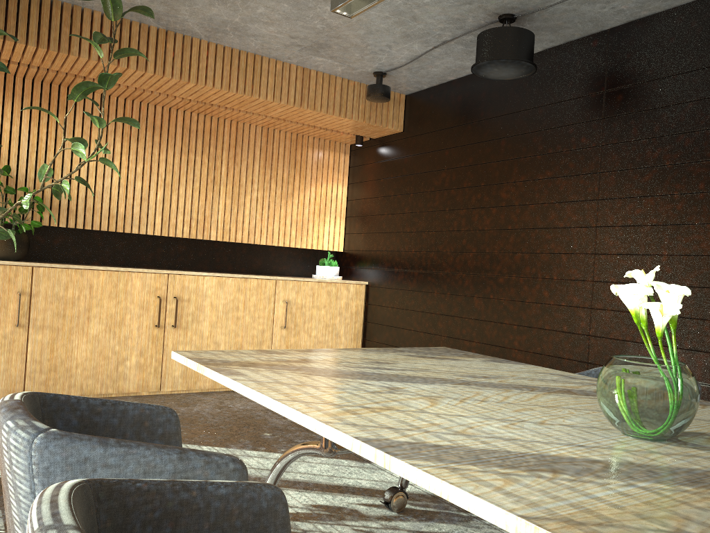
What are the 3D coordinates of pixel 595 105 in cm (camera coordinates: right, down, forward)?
(197, -133, 505)

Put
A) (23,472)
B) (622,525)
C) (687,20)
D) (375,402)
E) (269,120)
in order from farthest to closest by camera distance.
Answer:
(269,120)
(687,20)
(375,402)
(23,472)
(622,525)

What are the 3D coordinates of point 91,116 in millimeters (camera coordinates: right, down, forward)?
(-1617, -920, 3769)

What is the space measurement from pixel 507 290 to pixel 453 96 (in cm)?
220

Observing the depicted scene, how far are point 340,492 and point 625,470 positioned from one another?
258cm

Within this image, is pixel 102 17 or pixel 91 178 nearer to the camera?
pixel 102 17

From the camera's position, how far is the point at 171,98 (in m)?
6.44

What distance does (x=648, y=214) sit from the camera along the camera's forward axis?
4608 mm

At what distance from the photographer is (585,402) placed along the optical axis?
2.44 meters

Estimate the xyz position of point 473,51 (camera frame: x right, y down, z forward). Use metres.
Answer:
(1.09, -1.99, 5.69)

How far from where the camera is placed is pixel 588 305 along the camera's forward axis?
197 inches

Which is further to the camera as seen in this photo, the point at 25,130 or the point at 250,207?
the point at 250,207

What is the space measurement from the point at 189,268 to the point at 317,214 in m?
1.76

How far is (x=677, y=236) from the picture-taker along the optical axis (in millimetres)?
4412

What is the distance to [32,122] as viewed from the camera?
6.10 m

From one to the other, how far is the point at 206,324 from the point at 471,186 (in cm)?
311

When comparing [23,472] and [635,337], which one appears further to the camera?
[635,337]

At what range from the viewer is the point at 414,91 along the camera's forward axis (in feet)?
23.2

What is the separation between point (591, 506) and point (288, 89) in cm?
575

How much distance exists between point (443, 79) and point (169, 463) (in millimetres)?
5690

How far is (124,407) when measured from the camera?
220cm

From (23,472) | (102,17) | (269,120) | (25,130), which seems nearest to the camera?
(23,472)

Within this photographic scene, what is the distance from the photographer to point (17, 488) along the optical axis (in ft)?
5.17
